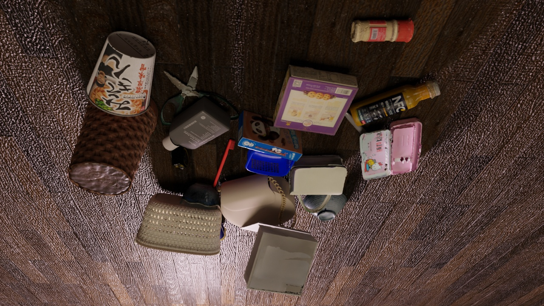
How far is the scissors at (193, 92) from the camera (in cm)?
87.9
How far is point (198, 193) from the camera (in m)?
1.08
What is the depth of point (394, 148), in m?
0.98
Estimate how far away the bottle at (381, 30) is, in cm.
72.2
